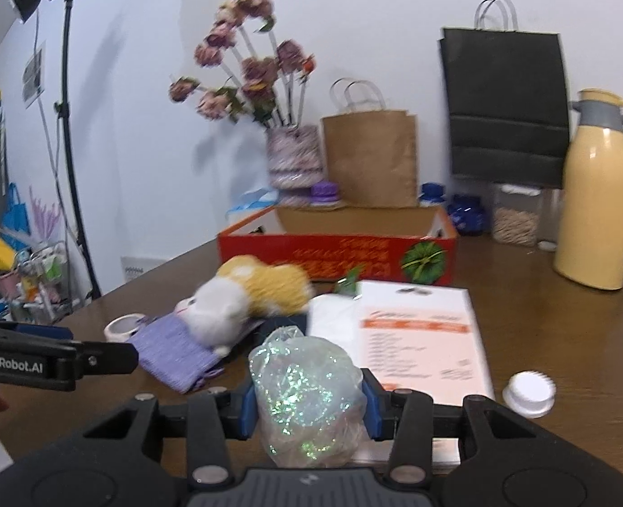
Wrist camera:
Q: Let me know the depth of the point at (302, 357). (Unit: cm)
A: I'd say 12.3 cm.
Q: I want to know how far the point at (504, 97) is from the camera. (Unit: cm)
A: Its depth is about 52.2 cm.
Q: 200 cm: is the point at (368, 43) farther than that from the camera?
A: no
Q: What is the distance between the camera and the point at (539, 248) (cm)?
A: 57.0 cm, roughly.
